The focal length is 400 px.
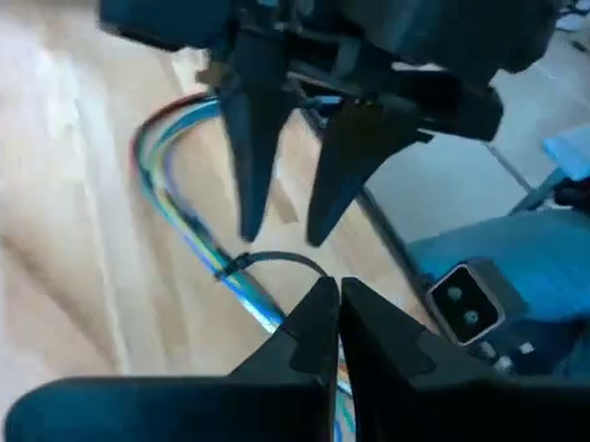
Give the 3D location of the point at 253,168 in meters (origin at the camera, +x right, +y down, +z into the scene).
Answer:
(-0.018, -0.023, 0.180)

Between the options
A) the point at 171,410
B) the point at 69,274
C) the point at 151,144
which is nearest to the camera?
the point at 171,410

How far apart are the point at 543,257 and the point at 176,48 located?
660mm

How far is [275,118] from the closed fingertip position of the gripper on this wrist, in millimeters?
93

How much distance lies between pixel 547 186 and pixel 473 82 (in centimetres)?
83.0

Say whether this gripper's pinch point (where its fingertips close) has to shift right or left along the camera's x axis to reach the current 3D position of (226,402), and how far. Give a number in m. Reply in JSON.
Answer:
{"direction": "left", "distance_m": 0.018}

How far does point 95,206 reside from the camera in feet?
0.85

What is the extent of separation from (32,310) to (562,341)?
0.74 metres

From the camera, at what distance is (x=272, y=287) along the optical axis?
0.854 ft

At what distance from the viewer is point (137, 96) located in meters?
0.34

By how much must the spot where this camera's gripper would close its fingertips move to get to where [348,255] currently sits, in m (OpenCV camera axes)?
(0.028, 0.006, 0.190)

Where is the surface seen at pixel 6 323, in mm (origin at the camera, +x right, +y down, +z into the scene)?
(-145, 52, 200)

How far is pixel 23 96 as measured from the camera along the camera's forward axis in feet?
0.99

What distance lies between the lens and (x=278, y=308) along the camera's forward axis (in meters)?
0.25

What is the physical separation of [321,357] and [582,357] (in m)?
0.75

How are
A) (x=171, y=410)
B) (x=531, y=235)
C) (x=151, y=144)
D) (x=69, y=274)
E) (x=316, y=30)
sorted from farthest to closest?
(x=531, y=235) → (x=151, y=144) → (x=69, y=274) → (x=316, y=30) → (x=171, y=410)

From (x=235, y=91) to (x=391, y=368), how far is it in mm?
129

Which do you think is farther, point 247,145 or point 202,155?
point 202,155

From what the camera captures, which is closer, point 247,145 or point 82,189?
point 247,145

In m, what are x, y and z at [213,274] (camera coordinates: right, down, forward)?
(-0.052, 0.034, 0.254)

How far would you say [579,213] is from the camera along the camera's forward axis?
0.70 m

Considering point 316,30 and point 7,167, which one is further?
point 7,167

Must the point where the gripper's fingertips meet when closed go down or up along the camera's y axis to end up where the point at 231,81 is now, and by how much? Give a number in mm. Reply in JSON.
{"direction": "up", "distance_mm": 75}

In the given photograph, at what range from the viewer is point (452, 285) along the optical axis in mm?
262

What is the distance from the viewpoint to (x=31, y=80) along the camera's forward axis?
0.31 m

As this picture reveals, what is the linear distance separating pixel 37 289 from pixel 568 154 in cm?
82.5

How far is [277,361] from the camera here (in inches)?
2.41
